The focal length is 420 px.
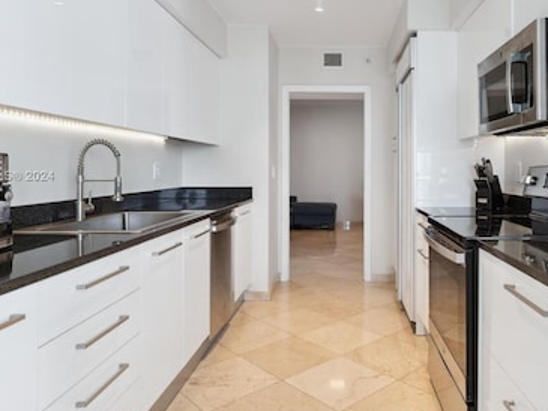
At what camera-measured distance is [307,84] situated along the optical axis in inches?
176

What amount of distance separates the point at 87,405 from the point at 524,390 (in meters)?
1.39

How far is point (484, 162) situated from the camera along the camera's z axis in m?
2.57

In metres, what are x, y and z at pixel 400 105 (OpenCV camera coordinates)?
(1.16, -0.91, 3.67)

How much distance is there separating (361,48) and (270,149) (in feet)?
5.00

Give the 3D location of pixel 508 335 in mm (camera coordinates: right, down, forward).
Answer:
(775, 429, 1320)

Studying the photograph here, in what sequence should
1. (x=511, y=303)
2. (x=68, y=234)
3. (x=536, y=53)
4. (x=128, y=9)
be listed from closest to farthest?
(x=511, y=303), (x=536, y=53), (x=68, y=234), (x=128, y=9)

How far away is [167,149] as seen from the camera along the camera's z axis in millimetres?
3773

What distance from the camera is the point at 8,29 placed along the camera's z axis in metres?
1.57

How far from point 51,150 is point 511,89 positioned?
2.25 metres

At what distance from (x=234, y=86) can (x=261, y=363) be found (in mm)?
2443

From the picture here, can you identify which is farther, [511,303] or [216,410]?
[216,410]

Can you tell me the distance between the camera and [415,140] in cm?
295

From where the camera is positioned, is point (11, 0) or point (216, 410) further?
point (216, 410)

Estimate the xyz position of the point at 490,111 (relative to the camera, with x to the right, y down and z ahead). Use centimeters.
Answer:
(117, -51, 210)

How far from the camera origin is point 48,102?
1.78m

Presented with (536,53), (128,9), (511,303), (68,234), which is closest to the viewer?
(511,303)

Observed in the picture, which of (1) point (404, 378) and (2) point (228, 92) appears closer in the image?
(1) point (404, 378)

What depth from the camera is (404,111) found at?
3.41m

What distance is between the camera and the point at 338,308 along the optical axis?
145 inches

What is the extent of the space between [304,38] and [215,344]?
2.94 m

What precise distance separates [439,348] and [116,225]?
1959 millimetres

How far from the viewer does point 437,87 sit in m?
2.89
